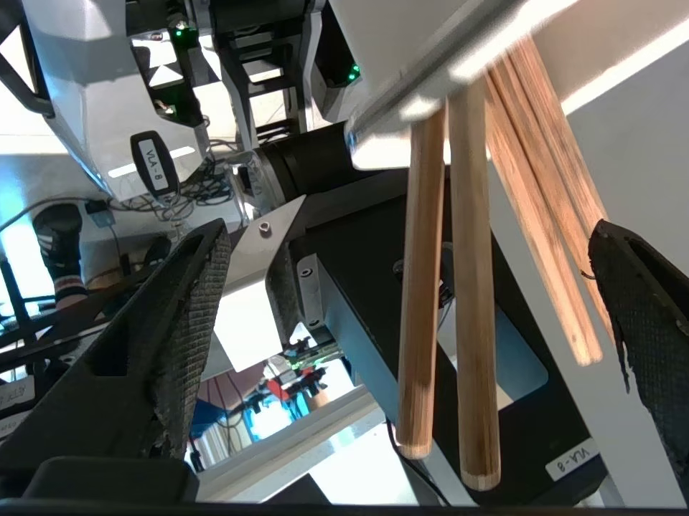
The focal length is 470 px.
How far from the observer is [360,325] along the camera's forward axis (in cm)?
34.8

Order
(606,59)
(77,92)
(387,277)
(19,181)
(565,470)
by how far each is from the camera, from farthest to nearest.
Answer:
(19,181)
(77,92)
(387,277)
(565,470)
(606,59)

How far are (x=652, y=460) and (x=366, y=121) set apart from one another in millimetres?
174

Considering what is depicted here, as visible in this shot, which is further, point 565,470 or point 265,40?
point 265,40

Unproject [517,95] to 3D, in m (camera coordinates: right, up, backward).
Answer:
(0.046, 0.043, -0.122)

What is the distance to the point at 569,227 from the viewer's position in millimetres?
129

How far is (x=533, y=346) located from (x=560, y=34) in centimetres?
25.0

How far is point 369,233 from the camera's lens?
390 millimetres

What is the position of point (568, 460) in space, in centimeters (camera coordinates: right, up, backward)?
(14.2, -12.9, -28.6)

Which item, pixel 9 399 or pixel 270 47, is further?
pixel 270 47

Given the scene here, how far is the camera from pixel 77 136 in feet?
1.978

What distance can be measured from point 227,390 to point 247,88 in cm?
124.1

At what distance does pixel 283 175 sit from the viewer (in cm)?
44.9

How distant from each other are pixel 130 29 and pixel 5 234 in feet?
3.165

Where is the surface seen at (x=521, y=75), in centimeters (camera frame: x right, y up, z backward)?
(4.7, 4.9, -12.2)

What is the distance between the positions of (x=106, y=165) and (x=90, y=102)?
0.467ft

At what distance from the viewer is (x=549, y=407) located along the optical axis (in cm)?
30.4

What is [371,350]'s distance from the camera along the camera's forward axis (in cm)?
34.6

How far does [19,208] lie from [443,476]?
47.52 inches

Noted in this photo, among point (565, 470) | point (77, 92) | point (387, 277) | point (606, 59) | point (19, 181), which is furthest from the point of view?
point (19, 181)

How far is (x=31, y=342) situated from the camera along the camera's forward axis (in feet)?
1.118

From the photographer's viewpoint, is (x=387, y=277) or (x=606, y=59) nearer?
(x=606, y=59)

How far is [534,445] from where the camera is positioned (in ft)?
0.958
